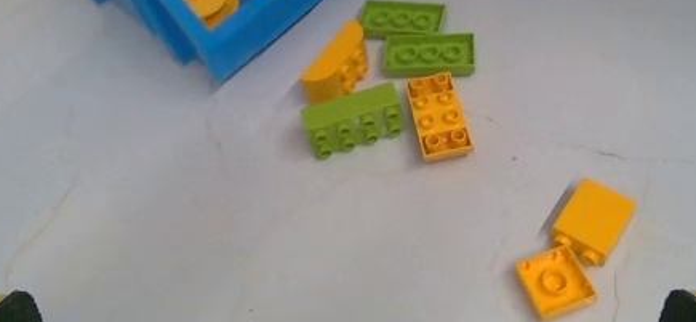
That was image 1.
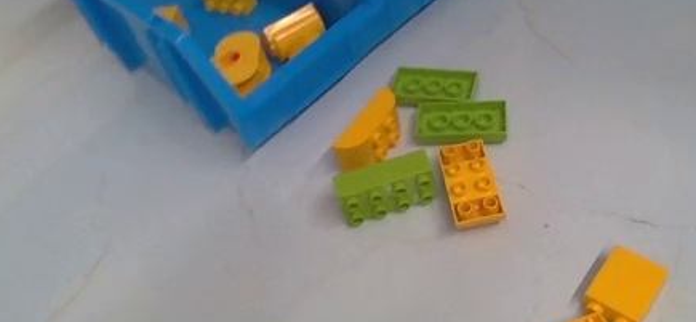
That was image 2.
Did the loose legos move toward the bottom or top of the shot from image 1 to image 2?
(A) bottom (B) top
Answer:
A
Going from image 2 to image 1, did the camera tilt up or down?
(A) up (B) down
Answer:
B
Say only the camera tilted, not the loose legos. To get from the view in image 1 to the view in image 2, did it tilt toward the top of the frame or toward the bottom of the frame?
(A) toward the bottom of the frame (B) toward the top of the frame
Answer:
B
